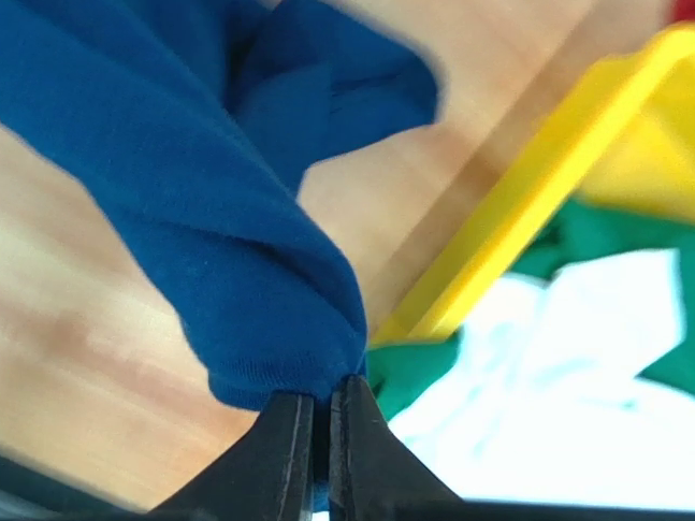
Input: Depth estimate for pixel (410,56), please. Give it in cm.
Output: 31.2
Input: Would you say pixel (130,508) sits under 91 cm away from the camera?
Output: Yes.
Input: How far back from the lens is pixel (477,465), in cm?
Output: 34.0
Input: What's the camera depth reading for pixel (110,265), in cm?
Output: 32.2
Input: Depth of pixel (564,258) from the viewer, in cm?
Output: 35.2
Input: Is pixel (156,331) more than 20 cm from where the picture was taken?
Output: Yes.
